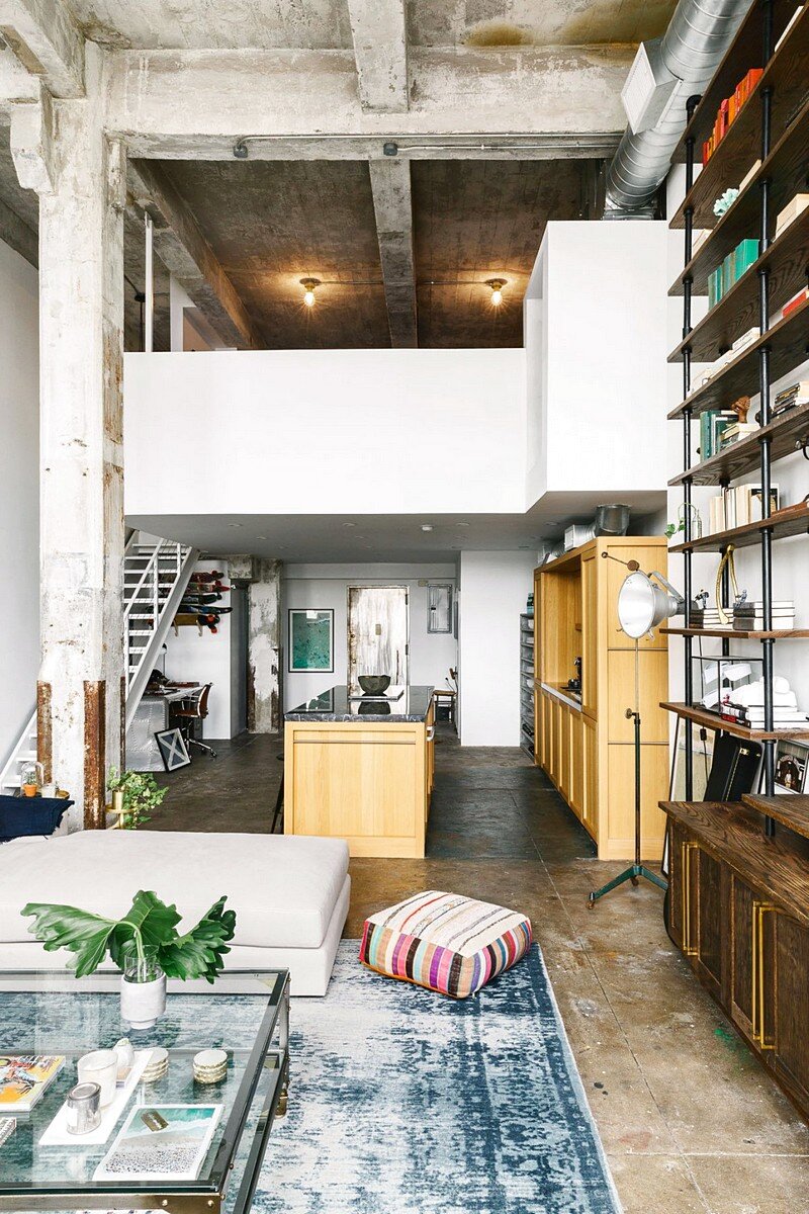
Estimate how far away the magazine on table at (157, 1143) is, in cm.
181.0
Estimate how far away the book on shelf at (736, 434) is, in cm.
368.8
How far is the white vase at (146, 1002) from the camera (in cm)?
231.8
